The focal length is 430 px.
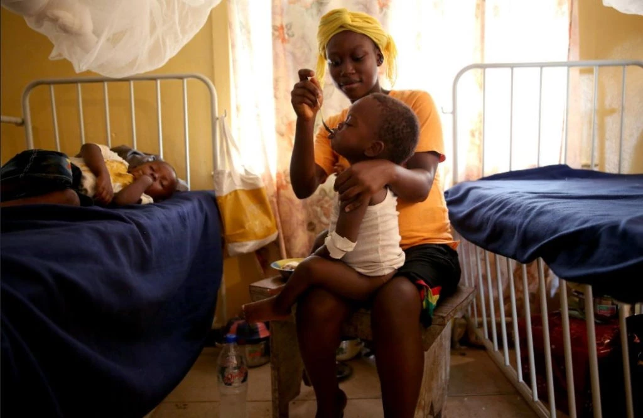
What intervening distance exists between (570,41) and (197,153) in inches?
63.1

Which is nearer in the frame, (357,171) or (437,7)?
(357,171)

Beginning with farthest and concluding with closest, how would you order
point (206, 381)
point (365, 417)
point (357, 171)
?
point (206, 381), point (365, 417), point (357, 171)

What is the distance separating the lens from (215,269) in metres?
1.62

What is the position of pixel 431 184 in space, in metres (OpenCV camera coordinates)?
(0.27, -0.06, 1.07)

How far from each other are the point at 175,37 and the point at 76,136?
0.94 m

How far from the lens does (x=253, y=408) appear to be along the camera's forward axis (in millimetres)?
1351

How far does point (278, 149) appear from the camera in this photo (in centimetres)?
174

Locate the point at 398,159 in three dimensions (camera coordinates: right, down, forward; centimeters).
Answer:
(18, -12, 100)

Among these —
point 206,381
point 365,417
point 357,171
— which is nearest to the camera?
point 357,171

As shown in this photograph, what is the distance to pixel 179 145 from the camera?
75.7 inches

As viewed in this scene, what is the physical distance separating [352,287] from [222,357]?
22.8 inches

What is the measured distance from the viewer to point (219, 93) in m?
1.87

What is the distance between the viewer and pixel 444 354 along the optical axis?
1.04 meters

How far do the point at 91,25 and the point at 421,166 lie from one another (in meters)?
0.91

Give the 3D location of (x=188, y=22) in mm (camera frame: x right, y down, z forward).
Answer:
(-408, -570, 1309)

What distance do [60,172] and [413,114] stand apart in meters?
0.95

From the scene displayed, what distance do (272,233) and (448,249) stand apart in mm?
791

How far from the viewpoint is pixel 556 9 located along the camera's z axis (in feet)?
5.39

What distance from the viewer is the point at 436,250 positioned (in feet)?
3.48

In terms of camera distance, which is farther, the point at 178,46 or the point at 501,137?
the point at 501,137

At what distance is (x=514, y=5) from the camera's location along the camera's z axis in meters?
1.65

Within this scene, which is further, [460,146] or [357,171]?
[460,146]
